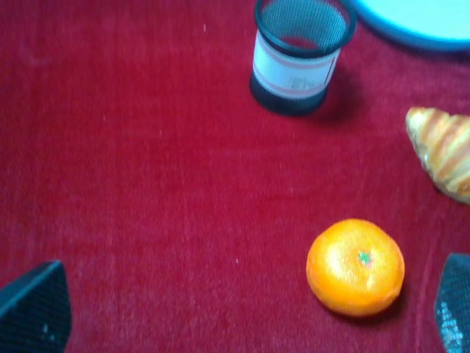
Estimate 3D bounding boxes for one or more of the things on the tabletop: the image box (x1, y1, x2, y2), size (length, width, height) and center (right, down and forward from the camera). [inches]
orange tangerine: [306, 218, 405, 316], [2.6, 2.6, 2.1], [3.5, 2.9, 13.7] in

